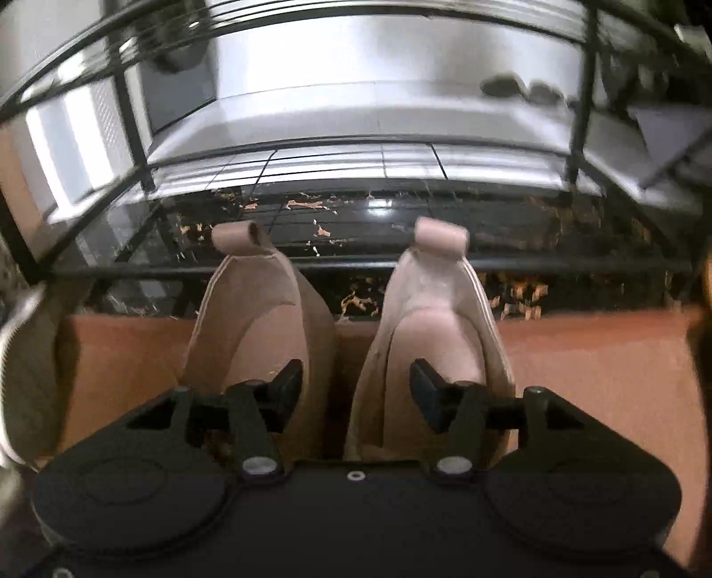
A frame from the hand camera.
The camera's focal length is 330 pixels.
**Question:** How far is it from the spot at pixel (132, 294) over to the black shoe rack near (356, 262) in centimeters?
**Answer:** Straight-line distance, the spot at pixel (132, 294) to the black shoe rack near (356, 262): 25.0cm.

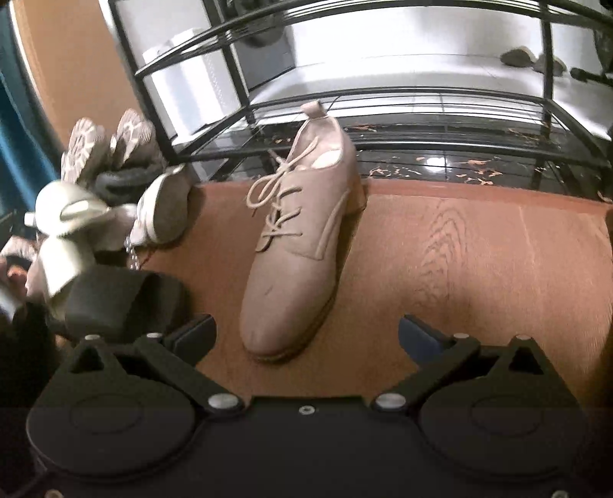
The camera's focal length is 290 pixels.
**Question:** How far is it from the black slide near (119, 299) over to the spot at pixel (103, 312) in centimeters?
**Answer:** Straight-line distance, the black slide near (119, 299) to the spot at pixel (103, 312): 2.4cm.

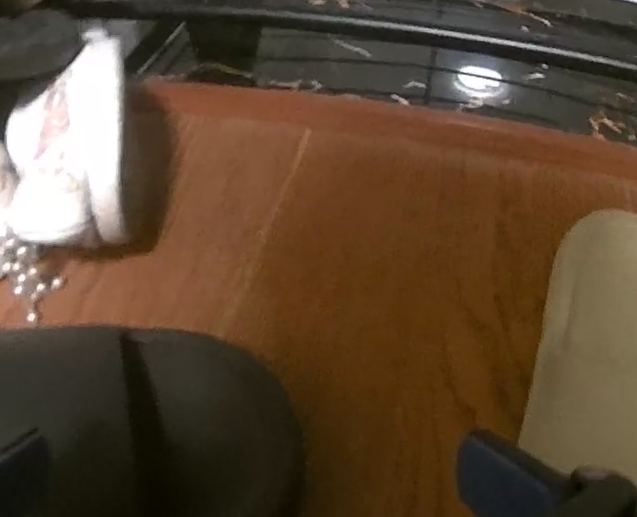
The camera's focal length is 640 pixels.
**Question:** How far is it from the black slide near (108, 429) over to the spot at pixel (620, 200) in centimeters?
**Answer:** Straight-line distance, the black slide near (108, 429) to the spot at pixel (620, 200): 28.9cm.

